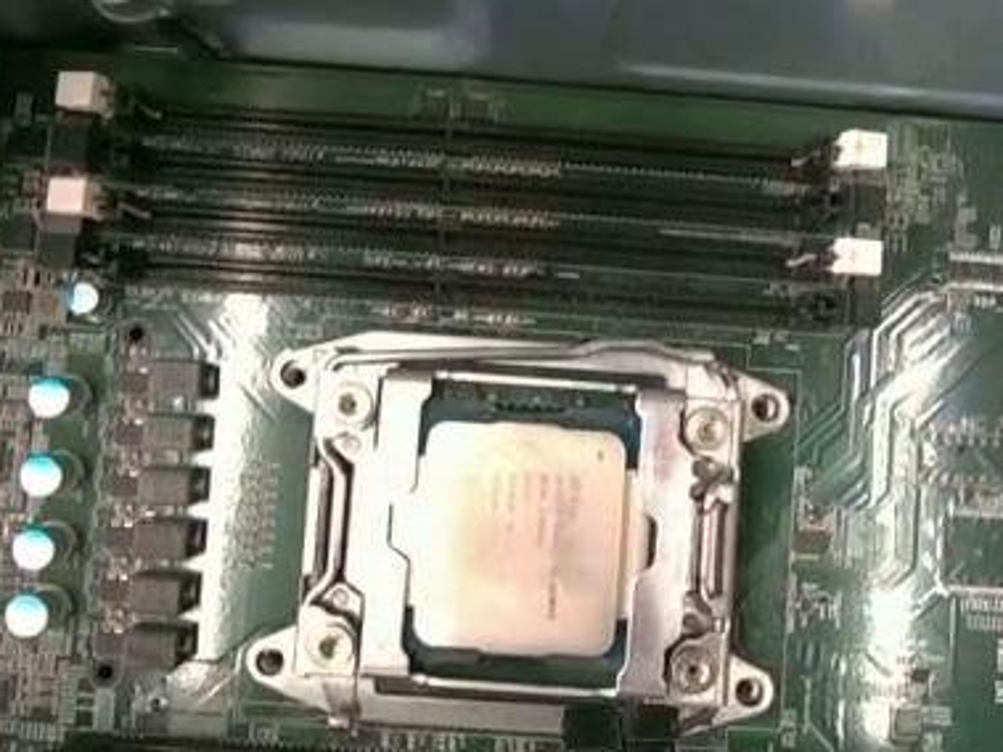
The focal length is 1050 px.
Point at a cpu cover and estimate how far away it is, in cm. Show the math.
Position in the image: (702, 525)
Edges: (504, 728), (520, 342)
Apparent span = √((520 - 504)² + (728 - 342)²) = 386 px
Physical span ≈ 7.5 cm
Distance = focal length × physical span / apparent span = 1050 × 7.5 / 386 = 20.4 cm
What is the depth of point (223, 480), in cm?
20.5
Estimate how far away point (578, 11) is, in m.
0.182
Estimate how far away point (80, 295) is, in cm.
19.9
